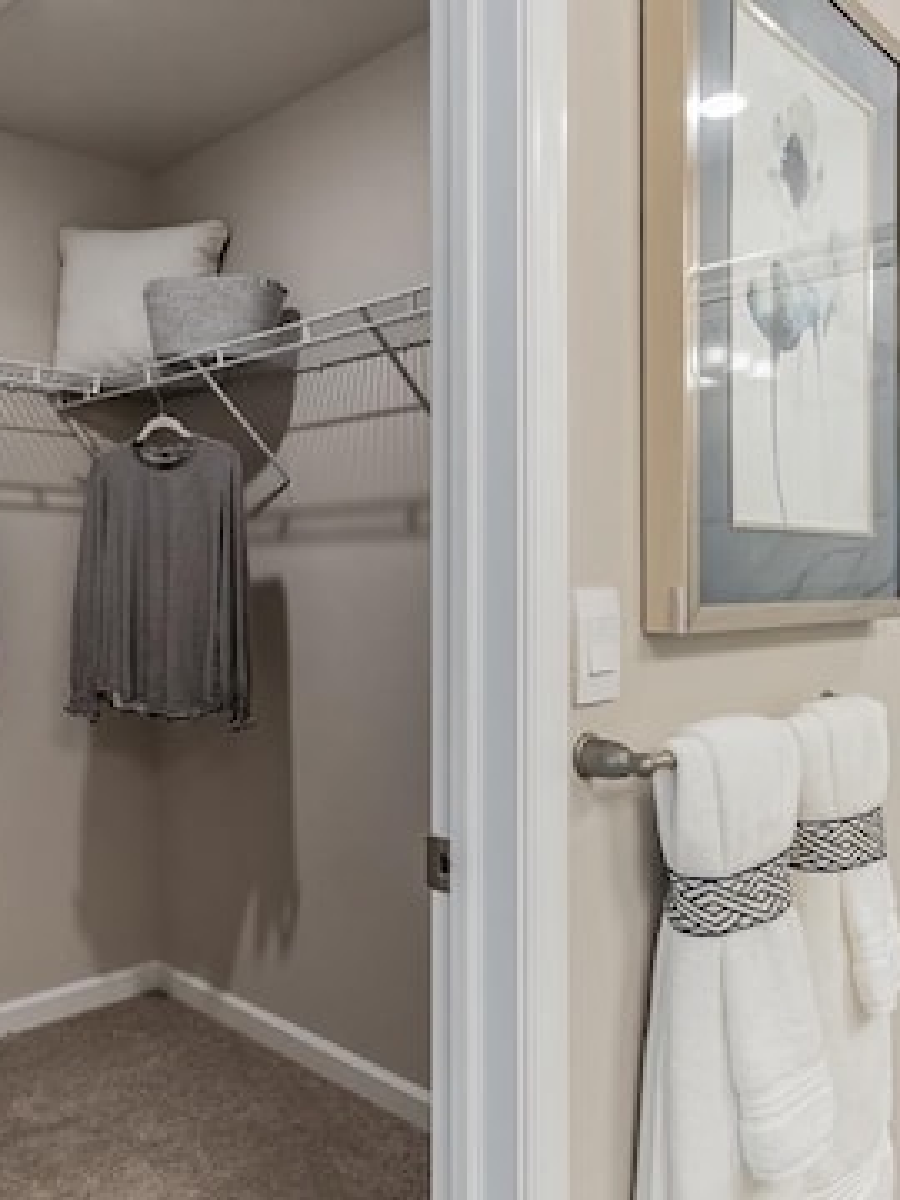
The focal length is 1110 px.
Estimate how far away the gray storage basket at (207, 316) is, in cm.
262.7
